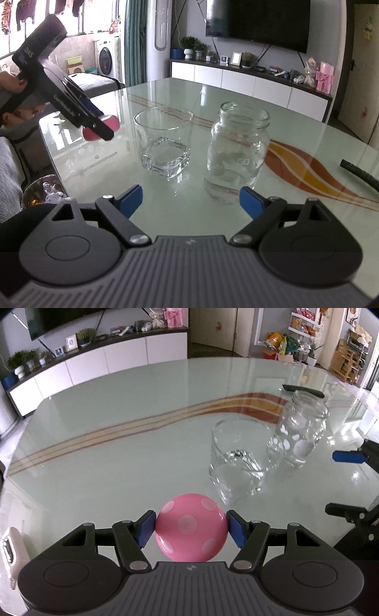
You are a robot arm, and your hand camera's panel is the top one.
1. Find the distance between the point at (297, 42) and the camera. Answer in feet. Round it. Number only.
4
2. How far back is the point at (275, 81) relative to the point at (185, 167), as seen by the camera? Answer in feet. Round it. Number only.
4
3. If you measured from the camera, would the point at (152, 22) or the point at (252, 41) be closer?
point at (252, 41)
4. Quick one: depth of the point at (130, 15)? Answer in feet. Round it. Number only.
6
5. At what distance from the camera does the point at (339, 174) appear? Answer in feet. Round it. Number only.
1
